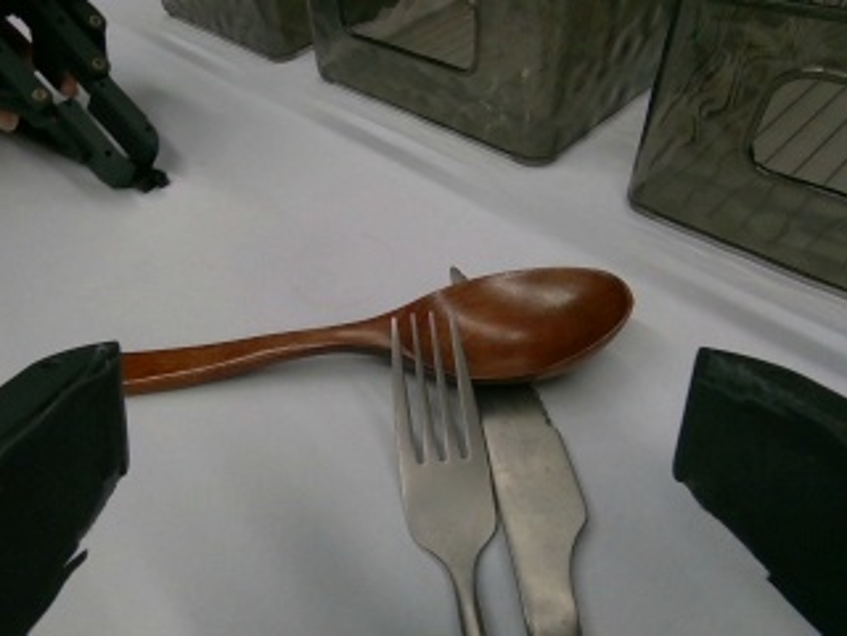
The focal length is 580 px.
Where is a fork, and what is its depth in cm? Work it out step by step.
Pixel: (445, 462)
Endpoints: (403, 481), (487, 469)
Size in the image = sqrt((487 - 403)^2 + (481 - 469)^2) = 85 px
Physical size ≈ 2.2 cm
Depth = focal length * physical size / size in the image = 580 * 2.2 / 85 = 15.0 cm
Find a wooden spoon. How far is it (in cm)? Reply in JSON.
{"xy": [538, 316], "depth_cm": 16.1}
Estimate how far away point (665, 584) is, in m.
0.128
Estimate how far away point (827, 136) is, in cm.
21.3
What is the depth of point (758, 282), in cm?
18.0
